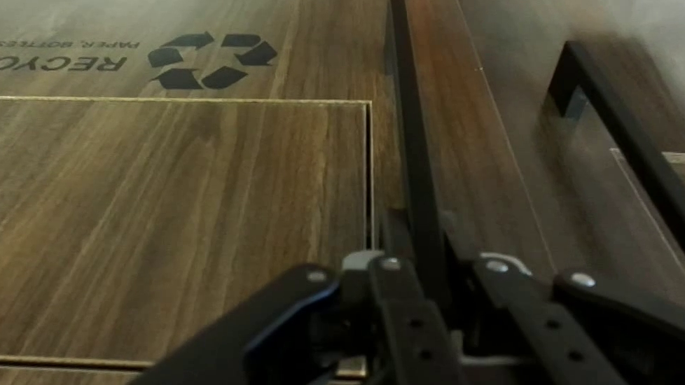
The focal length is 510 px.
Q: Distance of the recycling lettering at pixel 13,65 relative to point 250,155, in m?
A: About 0.174 metres, straight-line.
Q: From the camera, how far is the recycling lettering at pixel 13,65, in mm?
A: Roughly 298 millimetres.
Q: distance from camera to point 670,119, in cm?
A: Looks like 30.3 centimetres.
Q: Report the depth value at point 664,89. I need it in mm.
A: Maybe 329 millimetres.
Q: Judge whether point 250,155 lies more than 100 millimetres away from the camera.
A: yes
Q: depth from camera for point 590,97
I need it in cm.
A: I'd estimate 26.5 centimetres.
